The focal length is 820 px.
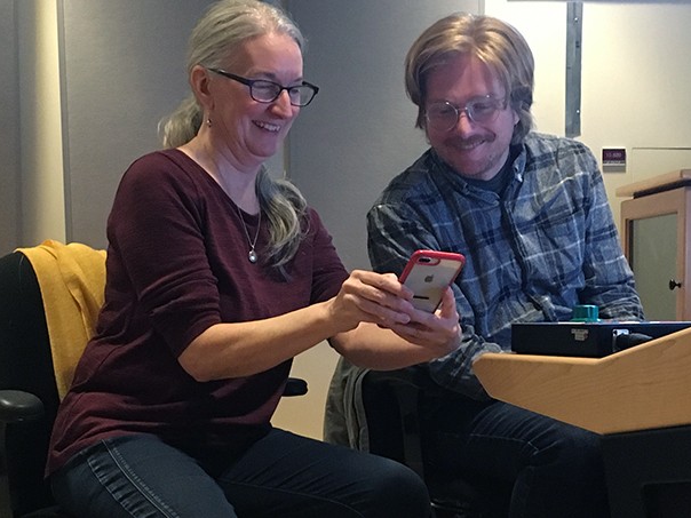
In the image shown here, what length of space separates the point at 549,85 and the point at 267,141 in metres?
1.83

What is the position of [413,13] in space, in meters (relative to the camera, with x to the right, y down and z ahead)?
(0.24, -0.86, 2.87)

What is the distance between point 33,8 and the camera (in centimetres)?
225

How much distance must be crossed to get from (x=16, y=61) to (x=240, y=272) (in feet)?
4.19

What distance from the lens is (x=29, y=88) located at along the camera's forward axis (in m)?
2.24

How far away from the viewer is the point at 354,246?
114 inches

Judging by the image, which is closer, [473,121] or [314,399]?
[473,121]

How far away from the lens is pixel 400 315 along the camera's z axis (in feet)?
3.67

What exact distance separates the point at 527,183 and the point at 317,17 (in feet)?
4.99

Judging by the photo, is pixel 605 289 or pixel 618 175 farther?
pixel 618 175

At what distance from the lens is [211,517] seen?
3.48 feet

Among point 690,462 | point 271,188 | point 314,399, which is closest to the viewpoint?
point 690,462

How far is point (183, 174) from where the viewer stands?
4.30 ft

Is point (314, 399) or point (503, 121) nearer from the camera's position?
point (503, 121)

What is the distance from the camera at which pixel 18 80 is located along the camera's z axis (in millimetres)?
2230

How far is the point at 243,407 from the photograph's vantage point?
131 cm

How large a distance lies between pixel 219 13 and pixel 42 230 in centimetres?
112

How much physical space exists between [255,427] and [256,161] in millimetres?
446

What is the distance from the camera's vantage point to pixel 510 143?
1.67 metres

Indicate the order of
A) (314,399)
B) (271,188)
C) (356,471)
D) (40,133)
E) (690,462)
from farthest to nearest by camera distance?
(314,399), (40,133), (271,188), (356,471), (690,462)

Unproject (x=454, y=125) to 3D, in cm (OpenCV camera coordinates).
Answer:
(21, -25, 155)

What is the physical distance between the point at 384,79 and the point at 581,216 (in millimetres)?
1418

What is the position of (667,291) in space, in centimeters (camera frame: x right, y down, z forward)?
(93, 9, 235)
